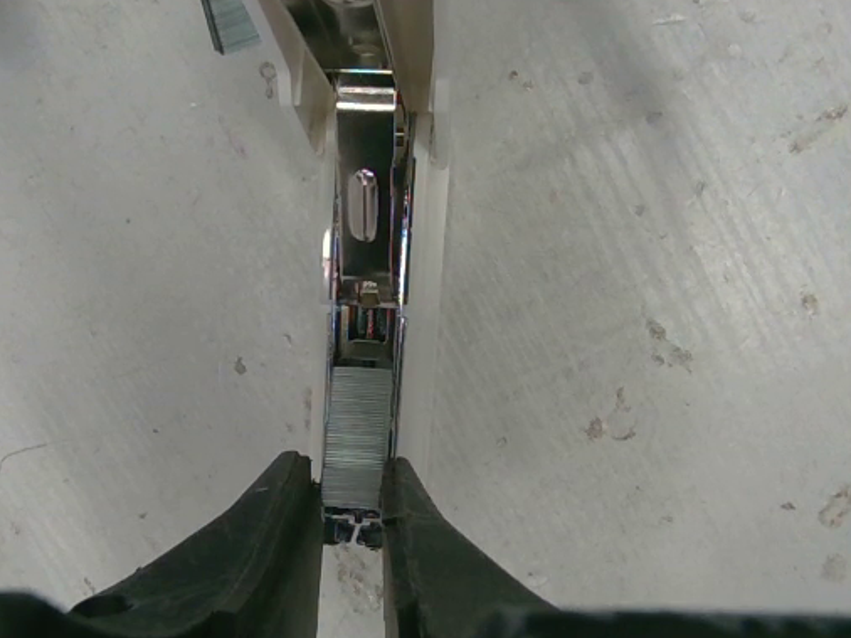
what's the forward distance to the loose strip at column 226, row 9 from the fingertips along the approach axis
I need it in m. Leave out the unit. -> 0.094
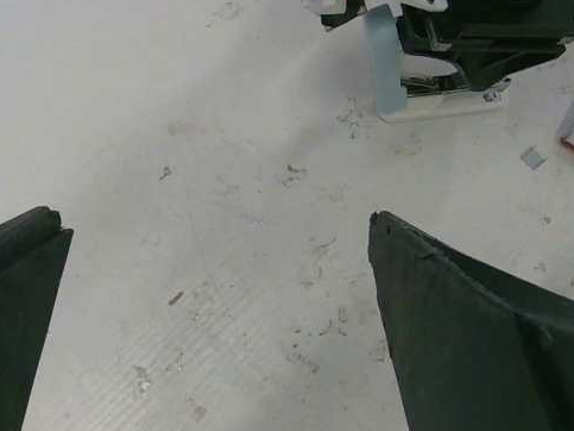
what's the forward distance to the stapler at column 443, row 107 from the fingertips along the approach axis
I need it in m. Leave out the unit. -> 0.208
